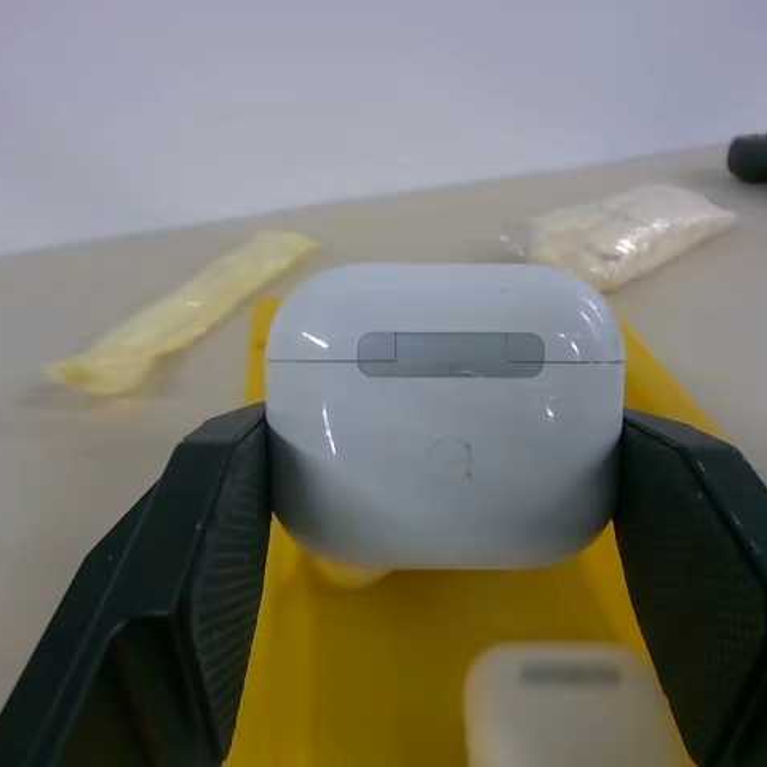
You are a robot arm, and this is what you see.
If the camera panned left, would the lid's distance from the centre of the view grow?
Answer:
Yes.
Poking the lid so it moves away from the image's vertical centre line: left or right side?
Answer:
Left.
